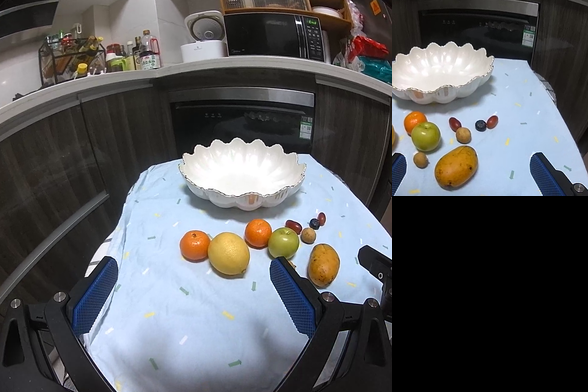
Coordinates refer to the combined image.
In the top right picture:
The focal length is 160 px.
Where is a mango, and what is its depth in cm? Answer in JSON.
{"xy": [456, 167], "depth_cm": 19.5}
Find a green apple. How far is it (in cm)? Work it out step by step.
Position in the image: (425, 136)
Endpoints: (420, 122), (431, 151)
Size in the image = √((431 - 420)² + (151 - 122)²) = 31 px
Physical size ≈ 4.9 cm
Distance = focal length · physical size / size in the image = 160 · 4.9 / 31 = 25.3 cm
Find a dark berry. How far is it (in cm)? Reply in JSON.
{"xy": [480, 125], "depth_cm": 28.8}
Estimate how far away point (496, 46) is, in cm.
61.9
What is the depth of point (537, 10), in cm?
44.4
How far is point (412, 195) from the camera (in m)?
0.19
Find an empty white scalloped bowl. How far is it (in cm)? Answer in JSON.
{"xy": [437, 78], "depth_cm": 44.1}
